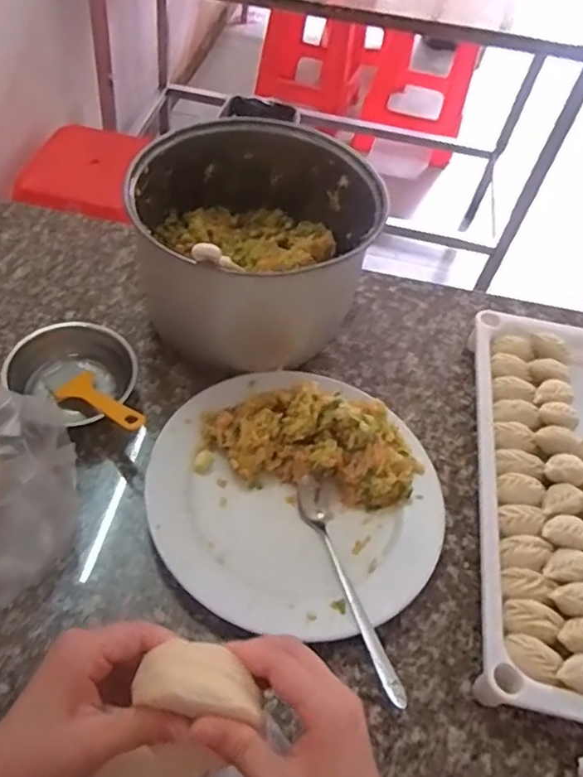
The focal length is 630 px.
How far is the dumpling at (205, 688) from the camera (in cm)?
32.7
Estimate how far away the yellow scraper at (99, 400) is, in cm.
56.9
